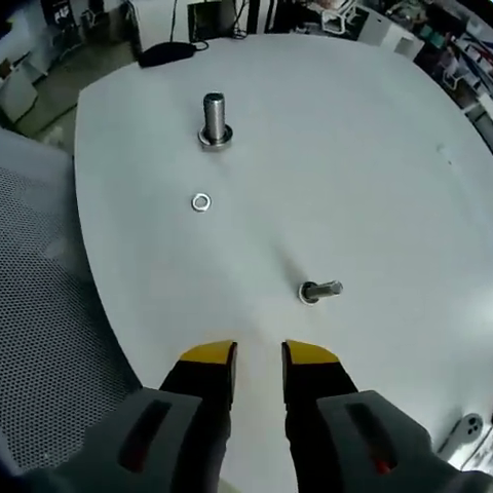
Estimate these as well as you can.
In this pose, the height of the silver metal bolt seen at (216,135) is 6.6 cm.
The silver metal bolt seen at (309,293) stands 6.1 cm high.
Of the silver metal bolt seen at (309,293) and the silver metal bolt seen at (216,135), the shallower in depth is the silver metal bolt seen at (309,293).
